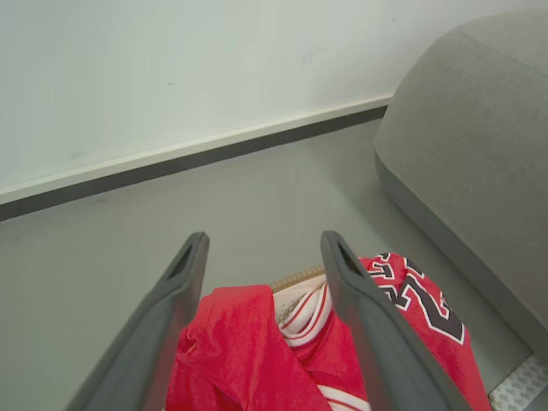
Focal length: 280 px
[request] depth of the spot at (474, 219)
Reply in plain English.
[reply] Roughly 0.402 meters from the viewpoint.
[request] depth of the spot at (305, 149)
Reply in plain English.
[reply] Roughly 0.719 meters from the viewpoint.
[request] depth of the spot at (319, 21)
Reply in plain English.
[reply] Roughly 0.539 meters from the viewpoint.
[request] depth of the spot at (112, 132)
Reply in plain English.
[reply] Roughly 0.501 meters from the viewpoint.
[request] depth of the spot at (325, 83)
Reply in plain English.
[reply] Roughly 0.651 meters from the viewpoint.
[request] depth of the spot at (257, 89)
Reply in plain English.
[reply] Roughly 0.583 meters from the viewpoint.
